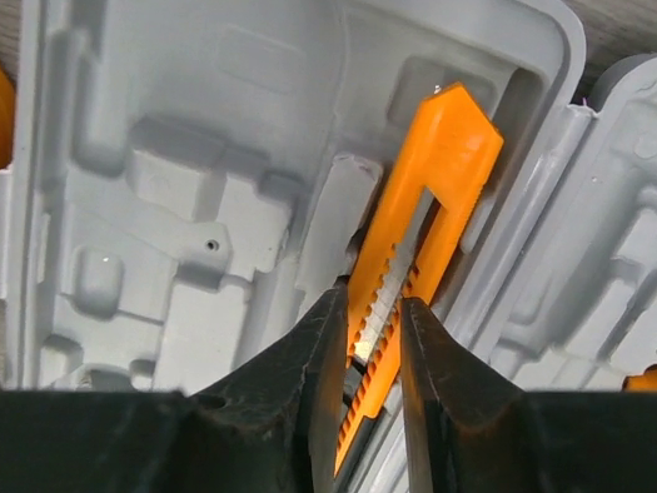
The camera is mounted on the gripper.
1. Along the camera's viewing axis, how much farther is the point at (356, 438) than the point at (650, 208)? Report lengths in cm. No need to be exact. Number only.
4
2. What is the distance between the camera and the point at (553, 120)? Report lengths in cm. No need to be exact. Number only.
12
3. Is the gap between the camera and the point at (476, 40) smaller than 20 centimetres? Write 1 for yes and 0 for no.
1
